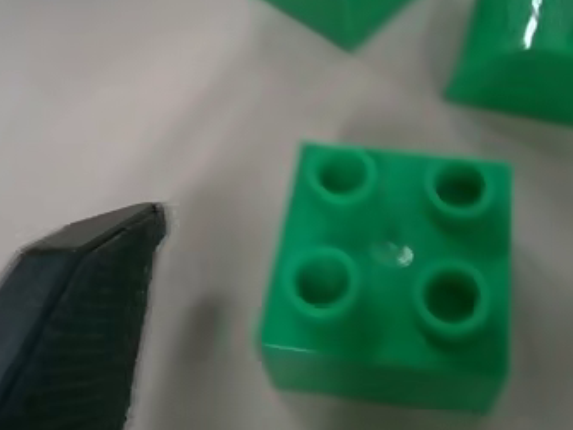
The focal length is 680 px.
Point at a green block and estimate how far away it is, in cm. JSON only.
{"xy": [389, 298], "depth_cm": 8.8}
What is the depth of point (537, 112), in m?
0.126
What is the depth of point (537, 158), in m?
0.124
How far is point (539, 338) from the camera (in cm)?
10.2
